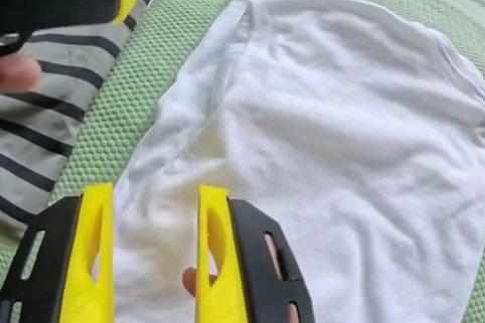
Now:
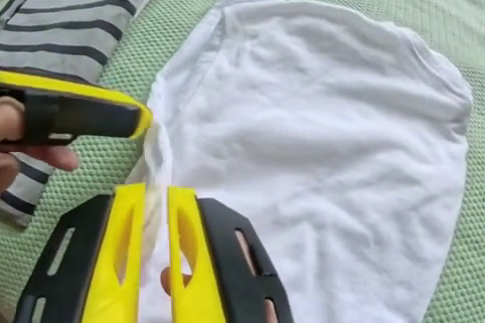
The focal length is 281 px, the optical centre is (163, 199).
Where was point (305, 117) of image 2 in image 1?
[343, 117]
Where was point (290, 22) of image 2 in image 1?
[322, 17]
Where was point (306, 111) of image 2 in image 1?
[343, 111]
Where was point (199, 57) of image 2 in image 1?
[227, 49]
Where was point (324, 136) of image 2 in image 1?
[363, 138]
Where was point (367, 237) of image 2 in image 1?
[410, 246]
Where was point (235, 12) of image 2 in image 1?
[264, 3]
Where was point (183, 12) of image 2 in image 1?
[201, 3]
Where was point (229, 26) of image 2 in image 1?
[258, 18]
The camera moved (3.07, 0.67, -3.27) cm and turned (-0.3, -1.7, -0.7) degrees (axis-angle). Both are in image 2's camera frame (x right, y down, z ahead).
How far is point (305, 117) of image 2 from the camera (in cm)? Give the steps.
Match in image 1: (343, 117)
Lens distortion: too large to triangulate
Depth by eye ≈ 23.8 cm
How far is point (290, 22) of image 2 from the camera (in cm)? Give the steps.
Match in image 1: (322, 17)
Lens distortion: too large to triangulate
Depth by eye ≈ 23.2 cm
